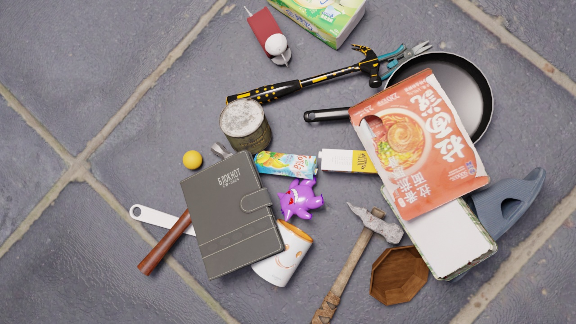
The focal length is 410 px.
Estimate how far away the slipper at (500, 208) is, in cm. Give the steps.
Opposite edges: (478, 220), (546, 172)
Actual size across the line of sight: about 15.3 cm
Size in the image = sqrt((546 - 478)^2 + (220 - 172)^2) = 83 px
Distance = focal length * actual size / size in the image = 410 * 15.3 / 83 = 75.6 cm
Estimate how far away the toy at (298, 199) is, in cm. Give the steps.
Opposite edges: (279, 200), (323, 200)
Actual size across the line of sight: about 8.8 cm
Size in the image = 323 - 279 = 44 px
Distance = focal length * actual size / size in the image = 410 * 8.8 / 44 = 82.0 cm
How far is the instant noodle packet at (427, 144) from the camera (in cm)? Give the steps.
Opposite edges: (388, 87), (449, 201)
Actual size across the line of sight: about 22.9 cm
Size in the image = sqrt((449 - 388)^2 + (201 - 87)^2) = 129 px
Distance = focal length * actual size / size in the image = 410 * 22.9 / 129 = 72.8 cm
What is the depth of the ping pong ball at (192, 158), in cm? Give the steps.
Opposite edges: (182, 160), (202, 160)
Actual size across the line of sight: about 4.3 cm
Size in the image = 202 - 182 = 20 px
Distance = focal length * actual size / size in the image = 410 * 4.3 / 20 = 88.2 cm
